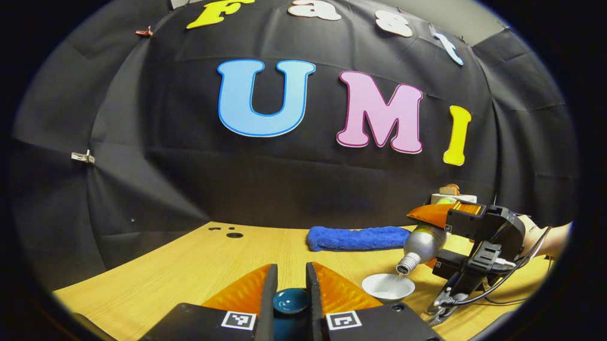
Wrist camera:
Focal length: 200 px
Input: what's the real distance the point at (x=190, y=289) to the point at (x=128, y=181)
Measure in inches. Answer in a sentence.
Output: The 3D distance between the point at (x=190, y=289) and the point at (x=128, y=181) comes to 20.2 inches.
Input: Is distance camera to the point at (x=134, y=199) smaller than 30 inches? (Y/N)
Output: Y
Input: Report the point-to-point distance between the point at (x=231, y=129) and the point at (x=134, y=199). Measure in inches. Answer in a sentence.
Output: The point at (x=231, y=129) and the point at (x=134, y=199) are 17.7 inches apart.
Input: Give an estimate of the distance between the point at (x=375, y=75) and the point at (x=203, y=300). Measure in inches. Answer in a sentence.
Output: The actual distance between the point at (x=375, y=75) and the point at (x=203, y=300) is close to 33.8 inches.
Input: Distance from camera to the point at (x=190, y=289): does it exceed 5 inches? (Y/N)
Output: Y
Input: Could you estimate how far the point at (x=128, y=181) is from the camera (inches)? Answer in a sentence.
Output: The picture puts the point at (x=128, y=181) at a depth of 17.2 inches.
Input: How far away does the point at (x=231, y=129) sit from the point where this was shot (inches)? Answer in a sentence.
Output: The estimated depth of the point at (x=231, y=129) from the camera is 21.7 inches.
